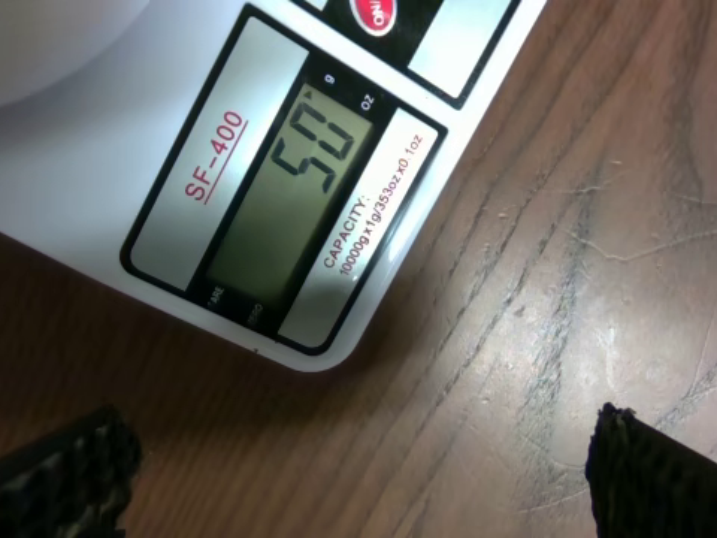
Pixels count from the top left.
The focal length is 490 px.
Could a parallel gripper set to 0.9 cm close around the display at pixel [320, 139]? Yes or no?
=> no
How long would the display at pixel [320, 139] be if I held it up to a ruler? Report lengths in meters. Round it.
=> around 0.05 m
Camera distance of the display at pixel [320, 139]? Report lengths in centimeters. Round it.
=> around 12 cm
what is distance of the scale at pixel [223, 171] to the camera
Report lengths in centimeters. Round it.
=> around 12 cm
